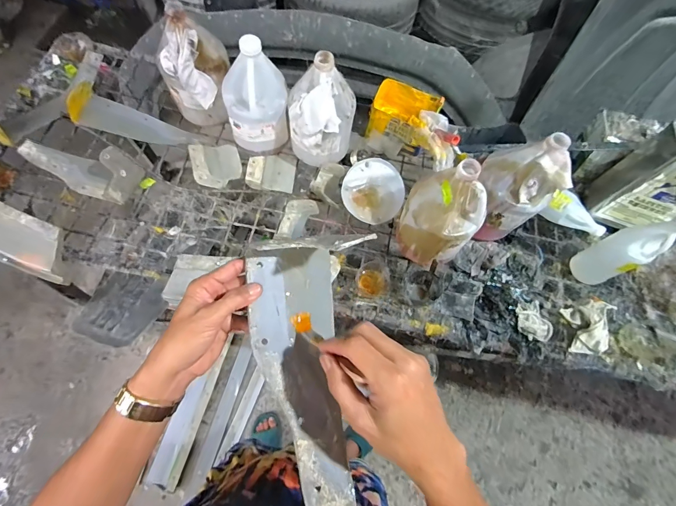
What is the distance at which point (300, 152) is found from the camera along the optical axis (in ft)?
2.974

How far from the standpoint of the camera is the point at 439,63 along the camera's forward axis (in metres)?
1.432

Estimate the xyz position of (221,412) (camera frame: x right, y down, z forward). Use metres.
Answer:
(-0.470, 0.641, 1.386)

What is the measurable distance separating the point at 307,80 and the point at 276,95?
84 mm

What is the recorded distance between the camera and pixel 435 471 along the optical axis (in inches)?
10.60

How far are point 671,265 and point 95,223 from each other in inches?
57.69

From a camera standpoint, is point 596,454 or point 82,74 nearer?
point 82,74

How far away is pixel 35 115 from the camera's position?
84.6 centimetres

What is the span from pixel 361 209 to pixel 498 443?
1.228 metres

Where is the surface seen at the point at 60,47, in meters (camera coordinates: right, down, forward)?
(-0.768, -0.570, 0.923)

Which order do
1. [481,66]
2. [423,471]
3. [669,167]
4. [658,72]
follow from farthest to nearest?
[481,66] → [658,72] → [669,167] → [423,471]

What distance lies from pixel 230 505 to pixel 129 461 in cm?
11.6

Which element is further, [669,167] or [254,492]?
[669,167]

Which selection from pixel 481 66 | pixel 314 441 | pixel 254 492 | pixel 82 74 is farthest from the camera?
pixel 481 66

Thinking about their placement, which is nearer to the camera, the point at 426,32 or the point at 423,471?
the point at 423,471

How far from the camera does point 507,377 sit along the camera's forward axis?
4.992ft

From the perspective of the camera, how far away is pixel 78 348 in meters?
1.477

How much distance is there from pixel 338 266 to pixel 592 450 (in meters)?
1.479

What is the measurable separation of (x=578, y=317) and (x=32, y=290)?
205.6 cm

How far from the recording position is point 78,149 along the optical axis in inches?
33.66

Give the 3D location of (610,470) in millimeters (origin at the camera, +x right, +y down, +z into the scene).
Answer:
(1118, 892, 1445)

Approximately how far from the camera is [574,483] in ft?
4.662

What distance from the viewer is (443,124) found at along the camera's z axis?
786 millimetres
